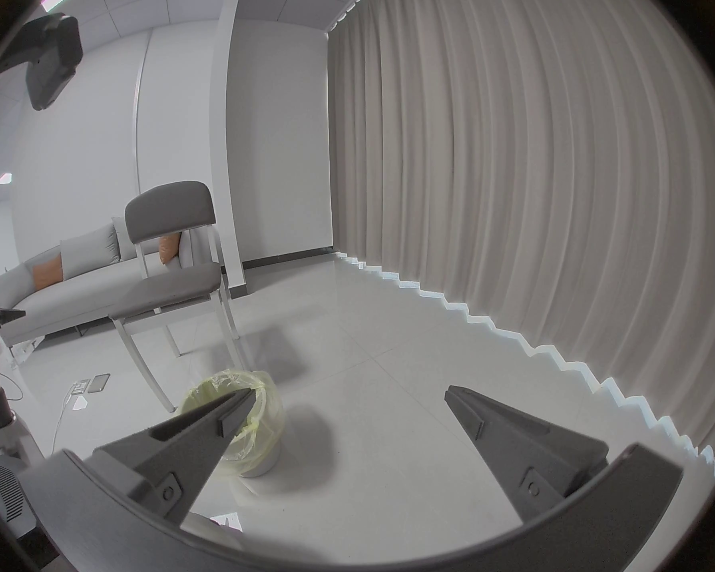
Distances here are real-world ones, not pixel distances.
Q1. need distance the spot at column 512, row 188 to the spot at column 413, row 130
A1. 78.8 centimetres

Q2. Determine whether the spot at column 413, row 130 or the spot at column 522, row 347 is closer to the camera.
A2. the spot at column 522, row 347

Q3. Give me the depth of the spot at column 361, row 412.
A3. 63.3 centimetres

